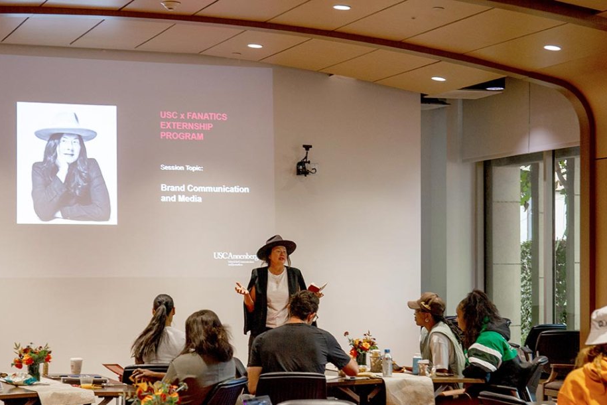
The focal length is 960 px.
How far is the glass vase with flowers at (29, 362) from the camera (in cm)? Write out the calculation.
Opposite edges: (12, 361), (50, 361)
True span: about 26.8 cm
Span in pixels = 50 - 12 = 38 px
Depth = focal length * true span / span in pixels = 960 * 26.8 / 38 = 677.1 cm
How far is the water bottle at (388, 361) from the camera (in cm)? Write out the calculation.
Opposite edges: (387, 348), (387, 376)
True span: about 20.8 cm
Span in pixels = 376 - 348 = 28 px
Depth = focal length * true span / span in pixels = 960 * 20.8 / 28 = 713.1 cm
